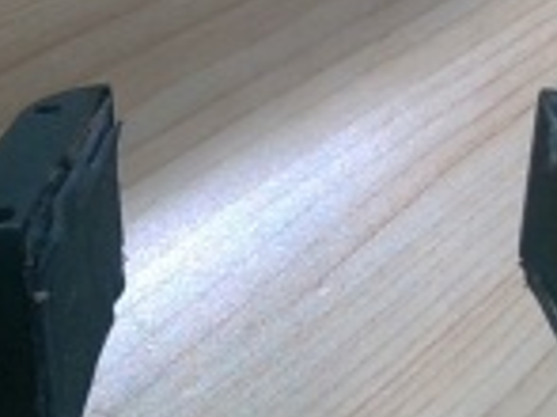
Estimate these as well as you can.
Is the spot at pixel x=278, y=138 or the spot at pixel x=17, y=172 the nearer one?
Answer:
The spot at pixel x=17, y=172.
Depth estimate for the spot at pixel x=13, y=111, please.
Answer:
16.8 centimetres.
Find the depth of the spot at pixel x=384, y=176.
Answer:
18.3 centimetres.
Estimate the camera's range to the spot at pixel x=441, y=172.
Answer:
18.8 centimetres.
What's the camera's distance to the spot at pixel x=305, y=236?
Answer:
17.1 centimetres.
Is the spot at pixel x=403, y=286 less than 9 centimetres from the camera? Answer yes or no.
Answer:
No.
